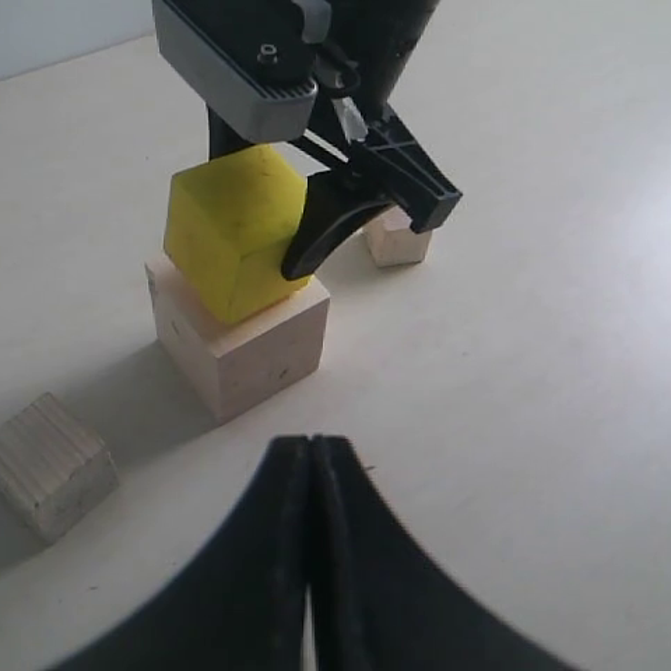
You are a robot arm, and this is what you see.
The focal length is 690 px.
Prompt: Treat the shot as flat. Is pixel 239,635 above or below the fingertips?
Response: In the shot, pixel 239,635 is below the fingertips.

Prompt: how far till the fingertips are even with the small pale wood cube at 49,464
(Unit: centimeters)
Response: 20 cm.

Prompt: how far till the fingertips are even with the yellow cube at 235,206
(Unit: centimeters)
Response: 22 cm.

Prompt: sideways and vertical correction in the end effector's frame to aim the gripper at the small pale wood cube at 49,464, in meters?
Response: It's 0.13 m to the left and 0.13 m down in the gripper's frame.

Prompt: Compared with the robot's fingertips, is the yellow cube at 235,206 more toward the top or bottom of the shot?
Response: The yellow cube at 235,206 is nearer the top of the shot than the robot's fingertips.

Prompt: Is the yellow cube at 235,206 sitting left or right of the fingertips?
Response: Left, that's it.

